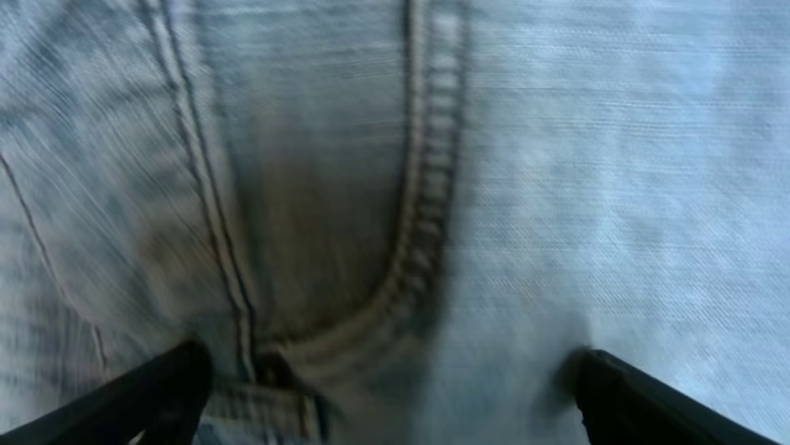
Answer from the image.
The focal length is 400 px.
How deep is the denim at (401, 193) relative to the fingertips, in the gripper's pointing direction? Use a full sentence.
The forward offset of the denim at (401, 193) from the gripper's fingertips along the approach axis is 1.6 centimeters.

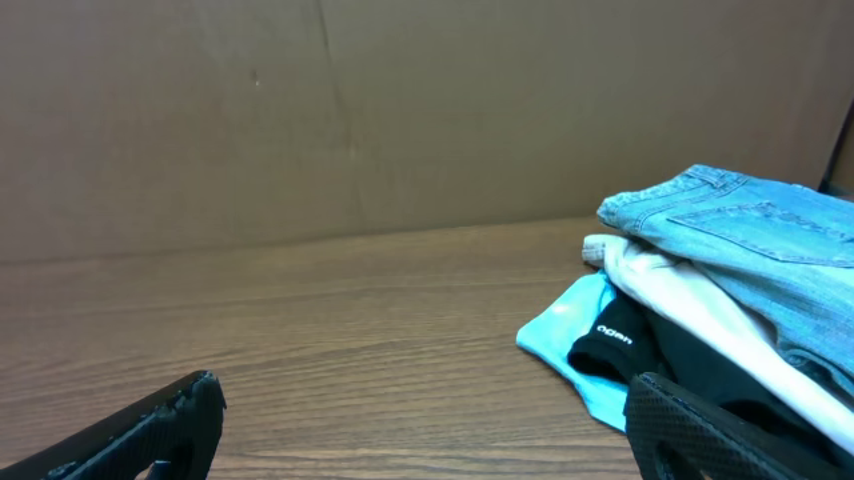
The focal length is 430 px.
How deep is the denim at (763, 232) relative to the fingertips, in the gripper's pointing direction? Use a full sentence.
The forward offset of the denim at (763, 232) from the gripper's fingertips along the approach axis is 28.0 centimeters.

